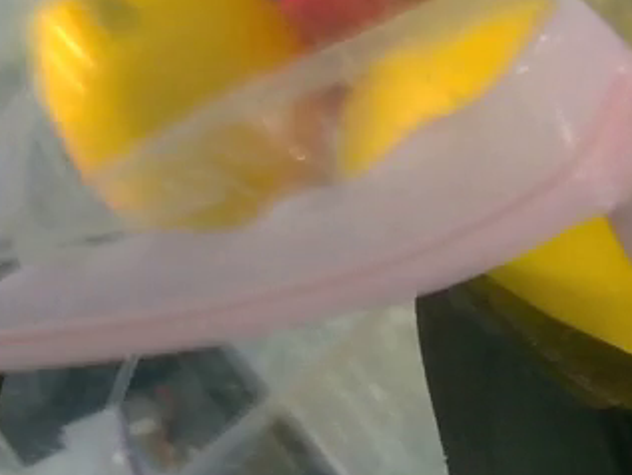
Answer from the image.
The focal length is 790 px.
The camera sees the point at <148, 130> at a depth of 16.5 cm.
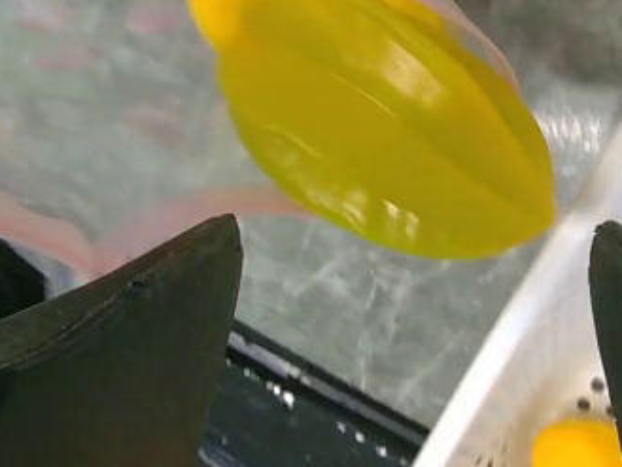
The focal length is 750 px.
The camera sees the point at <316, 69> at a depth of 17.9 cm.
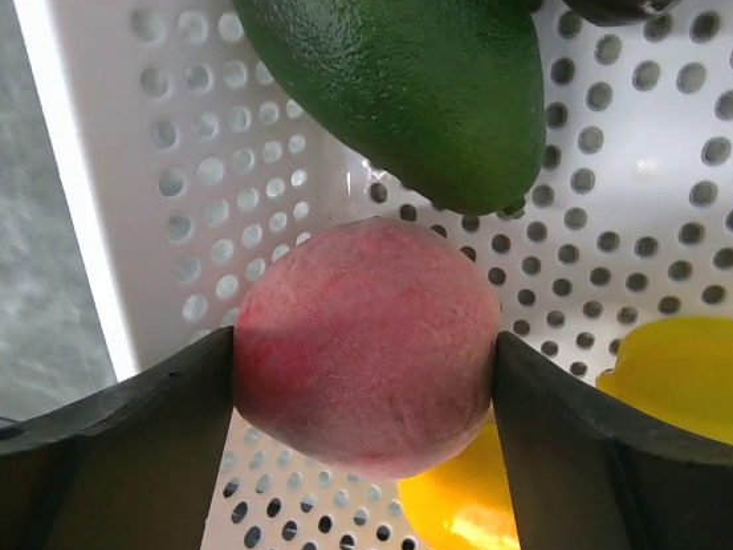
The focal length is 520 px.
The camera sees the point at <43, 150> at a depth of 23.4 cm.
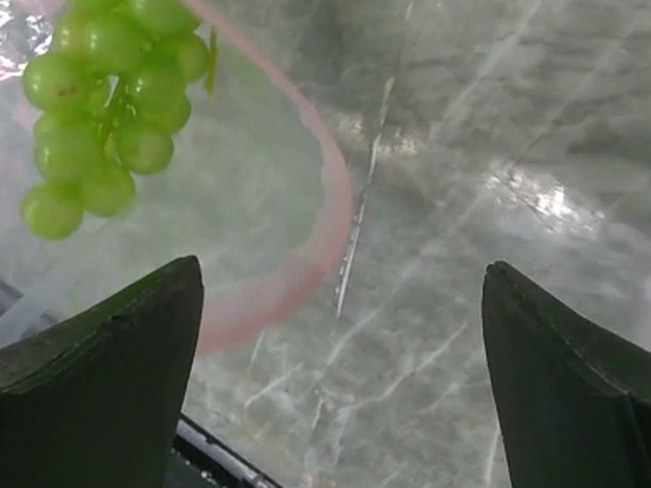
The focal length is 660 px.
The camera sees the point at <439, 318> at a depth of 26.1 cm.
